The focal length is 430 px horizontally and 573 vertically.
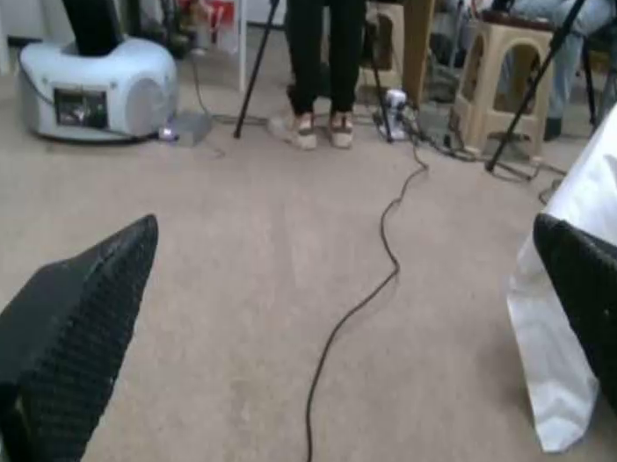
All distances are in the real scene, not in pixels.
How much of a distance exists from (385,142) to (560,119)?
3.540ft

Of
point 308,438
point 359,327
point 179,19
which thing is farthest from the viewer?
point 179,19

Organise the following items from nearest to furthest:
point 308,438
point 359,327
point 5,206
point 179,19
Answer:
point 308,438 < point 359,327 < point 5,206 < point 179,19

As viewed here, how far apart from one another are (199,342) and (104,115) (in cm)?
99.0

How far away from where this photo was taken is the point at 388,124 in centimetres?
205.6

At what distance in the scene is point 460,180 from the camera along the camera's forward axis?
171.7 centimetres

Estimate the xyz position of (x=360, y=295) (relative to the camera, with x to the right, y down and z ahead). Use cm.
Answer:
(12.8, 11.8, 104.2)

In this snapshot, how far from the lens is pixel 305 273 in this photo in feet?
3.57

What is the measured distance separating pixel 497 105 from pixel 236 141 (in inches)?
48.71

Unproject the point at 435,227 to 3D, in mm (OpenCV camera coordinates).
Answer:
(406, -7, 1362)

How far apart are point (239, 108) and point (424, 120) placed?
0.97 m

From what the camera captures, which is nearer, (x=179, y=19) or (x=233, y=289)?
(x=233, y=289)

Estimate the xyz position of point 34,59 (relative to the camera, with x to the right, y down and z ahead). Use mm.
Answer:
(-968, -456, 1496)

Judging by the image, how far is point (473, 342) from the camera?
37.45 inches

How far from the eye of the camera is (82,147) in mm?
1554

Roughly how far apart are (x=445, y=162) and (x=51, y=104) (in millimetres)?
1547

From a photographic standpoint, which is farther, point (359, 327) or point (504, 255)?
point (504, 255)

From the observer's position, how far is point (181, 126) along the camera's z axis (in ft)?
5.65

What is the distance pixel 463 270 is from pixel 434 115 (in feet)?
4.43

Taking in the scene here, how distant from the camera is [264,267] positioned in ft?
3.57

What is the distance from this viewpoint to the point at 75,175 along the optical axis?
1369 millimetres

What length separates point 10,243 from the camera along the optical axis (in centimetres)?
103.8

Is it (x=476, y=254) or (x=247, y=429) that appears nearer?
(x=247, y=429)
